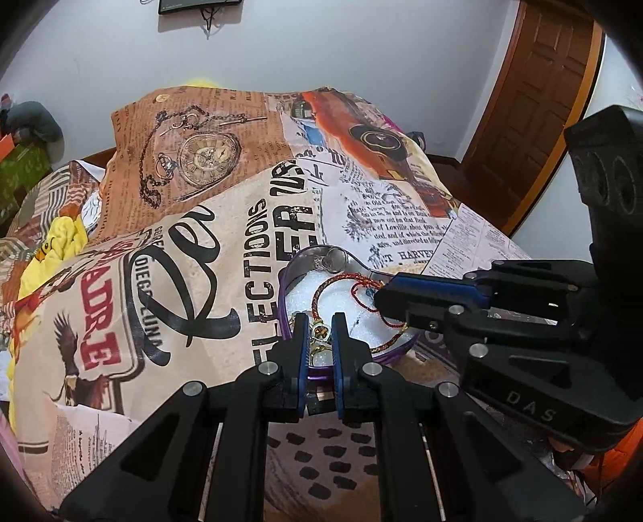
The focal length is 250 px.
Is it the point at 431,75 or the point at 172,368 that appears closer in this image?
the point at 172,368

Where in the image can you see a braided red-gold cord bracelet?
(321, 290)

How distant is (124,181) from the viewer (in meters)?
0.358

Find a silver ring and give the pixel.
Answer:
[333, 258]

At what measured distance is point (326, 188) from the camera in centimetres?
27.4

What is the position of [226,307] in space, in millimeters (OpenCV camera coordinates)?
(-72, 37, 173)

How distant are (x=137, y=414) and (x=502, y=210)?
2.159 m

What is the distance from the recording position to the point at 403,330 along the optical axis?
15.0 centimetres

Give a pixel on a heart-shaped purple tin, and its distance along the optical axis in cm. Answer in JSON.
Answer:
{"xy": [286, 281], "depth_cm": 16.2}

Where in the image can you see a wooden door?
(534, 104)

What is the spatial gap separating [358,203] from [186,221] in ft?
0.627

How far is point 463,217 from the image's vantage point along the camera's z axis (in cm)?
31.0

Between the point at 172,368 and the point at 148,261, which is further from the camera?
the point at 148,261

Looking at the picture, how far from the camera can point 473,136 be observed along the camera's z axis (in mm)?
1659

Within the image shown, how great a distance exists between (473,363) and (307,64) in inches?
57.47

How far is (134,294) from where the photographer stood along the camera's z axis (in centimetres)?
15.6

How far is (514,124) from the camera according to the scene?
1228mm

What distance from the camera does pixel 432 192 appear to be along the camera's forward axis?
0.334m

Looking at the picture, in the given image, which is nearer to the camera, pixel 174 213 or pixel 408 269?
pixel 408 269

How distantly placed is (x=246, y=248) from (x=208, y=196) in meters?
0.234

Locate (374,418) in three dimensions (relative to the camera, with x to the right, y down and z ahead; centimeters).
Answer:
(1.7, 5.1, 6.6)

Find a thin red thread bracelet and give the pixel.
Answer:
[361,298]

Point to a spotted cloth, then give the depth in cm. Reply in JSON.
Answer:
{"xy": [321, 461], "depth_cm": 9.8}
